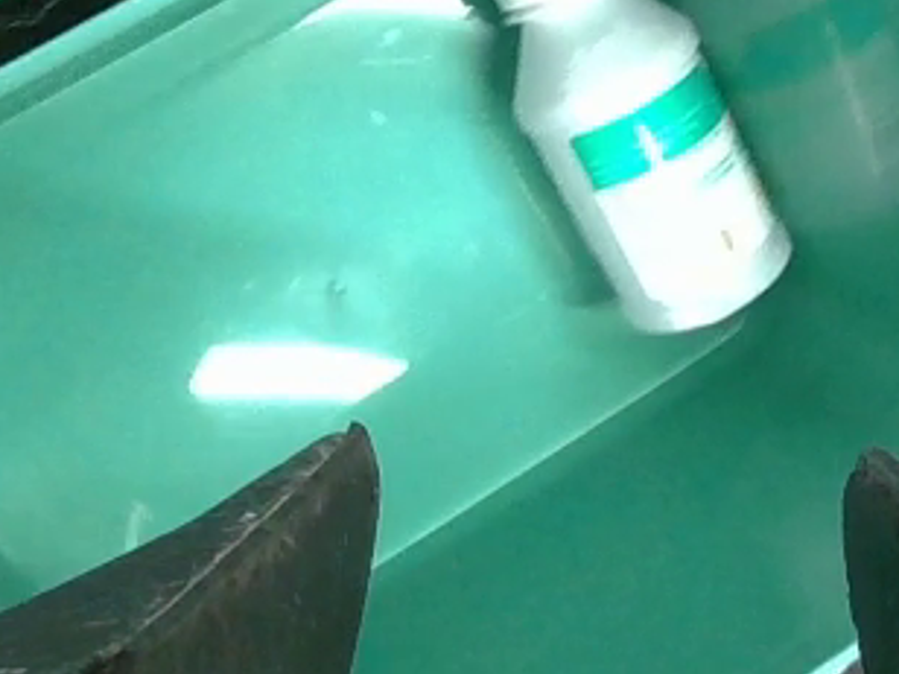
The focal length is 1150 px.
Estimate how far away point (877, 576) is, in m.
0.130
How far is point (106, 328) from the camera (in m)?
0.267
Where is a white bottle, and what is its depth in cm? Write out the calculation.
Pixel: (623, 115)
Opposite edges: (545, 160), (710, 74)
Apparent span = √((710 - 545)² + (160 - 74)²) = 186 px
True span ≈ 4.2 cm
Depth = focal length · true span / apparent span = 1150 · 4.2 / 186 = 26.0 cm
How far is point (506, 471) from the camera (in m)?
0.312
